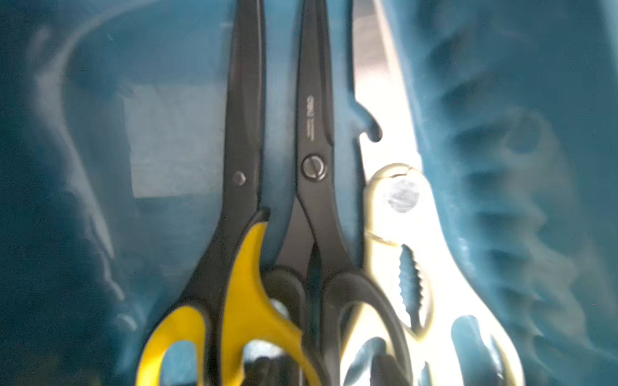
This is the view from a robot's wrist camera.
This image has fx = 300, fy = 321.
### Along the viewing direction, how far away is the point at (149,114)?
11.2 cm

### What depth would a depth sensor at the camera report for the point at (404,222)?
11.5 cm

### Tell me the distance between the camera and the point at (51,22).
10.4 cm

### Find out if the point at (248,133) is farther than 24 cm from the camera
nope

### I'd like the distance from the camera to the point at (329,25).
11.6 cm

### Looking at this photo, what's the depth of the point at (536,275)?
10.5 cm

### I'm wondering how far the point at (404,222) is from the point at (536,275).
4.8 cm

